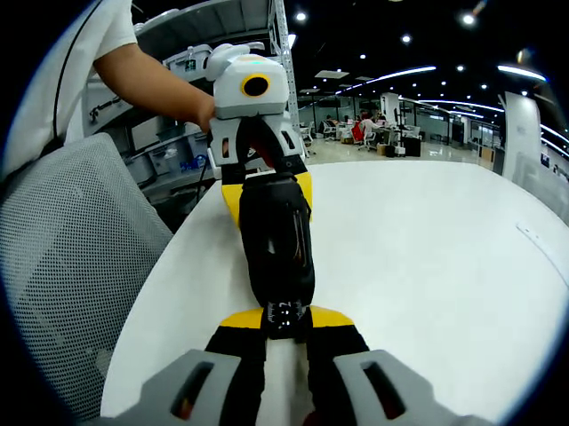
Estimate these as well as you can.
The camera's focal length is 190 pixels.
Point 417,182 lies at roughly 33.8 centimetres from the camera.
When point 431,139 and point 340,279 are compared by distance to the camera, the closer is point 340,279.
In camera coordinates, point 410,279 has a depth of 13.5 centimetres.
The camera sees point 426,106 at a depth of 394.8 centimetres.
The image puts point 163,235 at a depth of 23.7 centimetres.
The Euclidean distance from point 163,235 to point 340,279 measures 24.8 centimetres.
Looking through the camera, point 347,114 is about 521.5 centimetres away.
